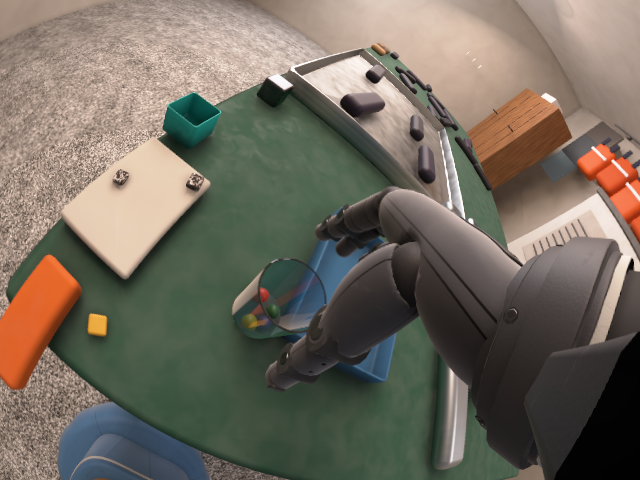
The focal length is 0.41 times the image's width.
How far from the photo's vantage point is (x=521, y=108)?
7.924 ft

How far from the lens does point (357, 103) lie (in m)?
0.609

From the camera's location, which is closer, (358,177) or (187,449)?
(358,177)

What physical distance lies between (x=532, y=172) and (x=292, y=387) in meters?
4.509

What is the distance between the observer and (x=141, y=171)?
24.6 centimetres

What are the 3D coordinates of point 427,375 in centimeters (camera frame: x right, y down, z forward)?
(19.7, 24.8, 40.3)

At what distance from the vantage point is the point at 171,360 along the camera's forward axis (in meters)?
0.205

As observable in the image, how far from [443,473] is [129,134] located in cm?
183.3

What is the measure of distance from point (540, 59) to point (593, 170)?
2.427 metres

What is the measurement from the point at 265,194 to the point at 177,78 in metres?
1.844

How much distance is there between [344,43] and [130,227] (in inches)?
178.55

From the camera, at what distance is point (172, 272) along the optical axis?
0.245 meters

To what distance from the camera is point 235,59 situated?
77.57 inches

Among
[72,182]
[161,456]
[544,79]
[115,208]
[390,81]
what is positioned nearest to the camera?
[115,208]

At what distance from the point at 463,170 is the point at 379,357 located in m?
1.319

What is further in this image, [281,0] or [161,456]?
[281,0]

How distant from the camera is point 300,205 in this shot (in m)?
0.399

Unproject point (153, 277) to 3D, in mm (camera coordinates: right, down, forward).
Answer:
(-173, 39, 229)

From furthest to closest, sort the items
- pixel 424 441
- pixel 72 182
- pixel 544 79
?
pixel 544 79 > pixel 72 182 > pixel 424 441

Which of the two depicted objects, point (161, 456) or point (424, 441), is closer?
point (424, 441)

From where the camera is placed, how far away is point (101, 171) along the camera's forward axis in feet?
3.047

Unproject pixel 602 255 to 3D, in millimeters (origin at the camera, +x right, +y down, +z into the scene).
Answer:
(58, 3, 30)

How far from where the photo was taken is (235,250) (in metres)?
0.302
